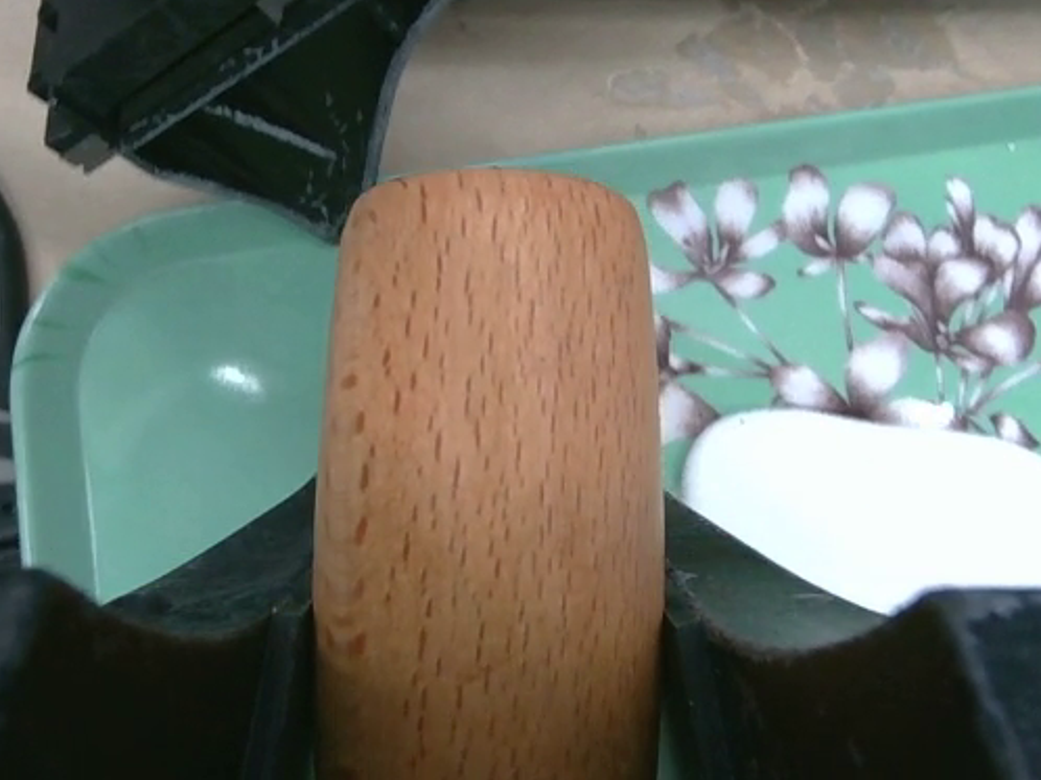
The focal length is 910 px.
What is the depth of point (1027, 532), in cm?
25.4
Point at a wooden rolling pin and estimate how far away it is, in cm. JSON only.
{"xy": [488, 542], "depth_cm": 8.0}
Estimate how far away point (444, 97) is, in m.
0.274
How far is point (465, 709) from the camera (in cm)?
7.6
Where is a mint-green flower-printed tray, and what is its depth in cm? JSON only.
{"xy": [1035, 266], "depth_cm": 27.5}
